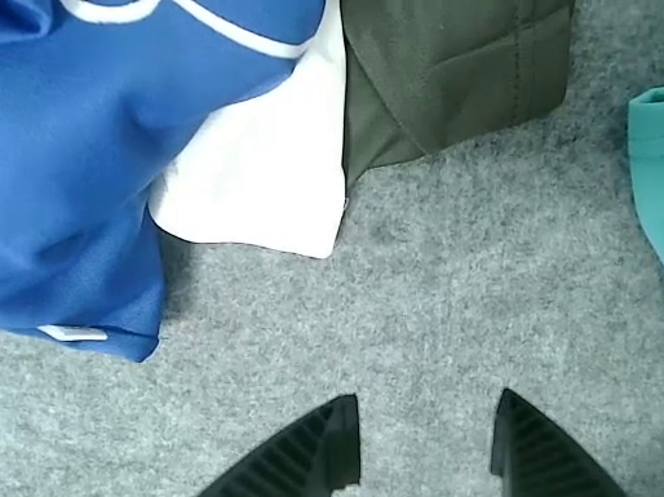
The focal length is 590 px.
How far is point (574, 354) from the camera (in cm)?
21.5
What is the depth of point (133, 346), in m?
0.185
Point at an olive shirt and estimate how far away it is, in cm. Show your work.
Location: (455, 63)
Endpoints: (346, 93), (565, 93)
Size in the image = 565 − 346 = 219 px
True size ≈ 6.5 cm
Distance = focal length × true size ÷ size in the image = 590 × 6.5 ÷ 219 = 17.5 cm
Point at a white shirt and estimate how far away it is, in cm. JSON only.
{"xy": [260, 169], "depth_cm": 17.0}
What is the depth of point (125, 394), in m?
0.211
